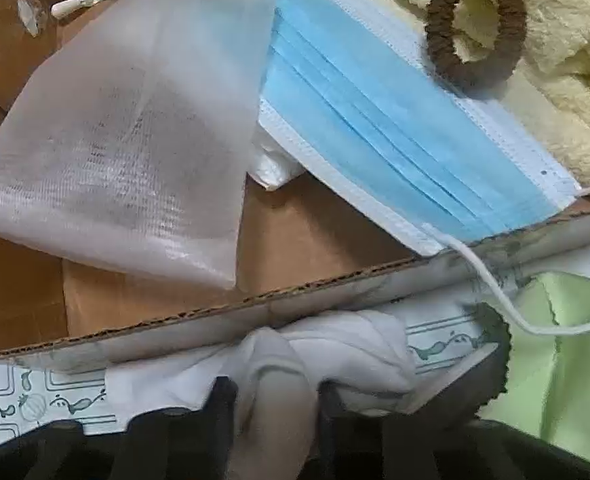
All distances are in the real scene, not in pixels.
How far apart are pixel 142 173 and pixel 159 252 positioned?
0.088ft

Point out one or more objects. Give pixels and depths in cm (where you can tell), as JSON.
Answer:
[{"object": "white mesh pouch", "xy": [125, 136]}, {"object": "blue face mask", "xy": [397, 136], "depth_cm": 17.8}, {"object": "brown hair tie", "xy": [476, 20]}, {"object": "white sock", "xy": [329, 354], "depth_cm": 14.4}, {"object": "brown cardboard tray", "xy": [180, 312]}, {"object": "yellow towel", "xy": [561, 7], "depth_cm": 16.6}]

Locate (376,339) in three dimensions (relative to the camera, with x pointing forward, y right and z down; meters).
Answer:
(0.148, 0.024, 0.030)

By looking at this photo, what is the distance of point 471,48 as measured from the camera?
0.200 metres

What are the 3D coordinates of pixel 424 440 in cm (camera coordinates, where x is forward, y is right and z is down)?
(8.5, 2.4, 3.6)

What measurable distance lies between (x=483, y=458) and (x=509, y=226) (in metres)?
0.097

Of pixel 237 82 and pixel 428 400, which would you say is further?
pixel 237 82

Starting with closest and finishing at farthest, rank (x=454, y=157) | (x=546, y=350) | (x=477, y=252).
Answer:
(x=477, y=252) → (x=546, y=350) → (x=454, y=157)

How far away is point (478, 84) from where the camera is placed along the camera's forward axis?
0.584 feet

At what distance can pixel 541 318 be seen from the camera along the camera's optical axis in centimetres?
15.5

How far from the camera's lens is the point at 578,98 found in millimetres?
189

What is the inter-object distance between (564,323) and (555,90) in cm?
10.3

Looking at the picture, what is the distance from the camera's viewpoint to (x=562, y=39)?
172 mm

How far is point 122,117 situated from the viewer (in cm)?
15.8

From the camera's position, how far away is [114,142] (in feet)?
0.501

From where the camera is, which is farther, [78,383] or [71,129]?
[78,383]

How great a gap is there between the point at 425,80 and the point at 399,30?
0.036m

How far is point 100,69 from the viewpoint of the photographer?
0.169 metres
